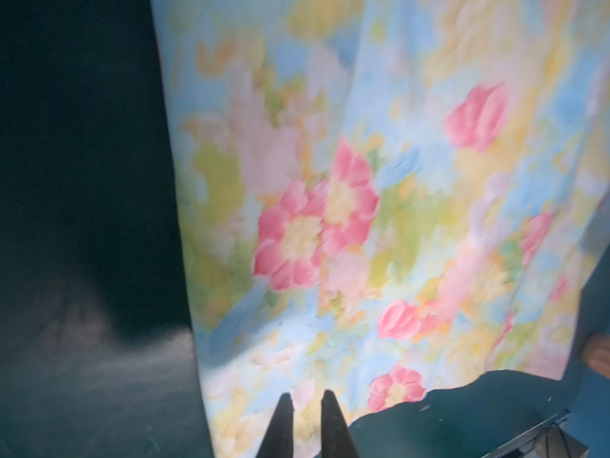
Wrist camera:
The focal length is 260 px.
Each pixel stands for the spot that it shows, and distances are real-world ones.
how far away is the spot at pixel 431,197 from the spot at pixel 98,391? 6.3 inches
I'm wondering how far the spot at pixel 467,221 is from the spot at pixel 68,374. 7.3 inches
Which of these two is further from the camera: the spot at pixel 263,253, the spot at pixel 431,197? the spot at pixel 431,197
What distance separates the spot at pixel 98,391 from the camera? 3.9 inches
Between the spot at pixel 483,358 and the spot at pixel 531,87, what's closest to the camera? the spot at pixel 531,87
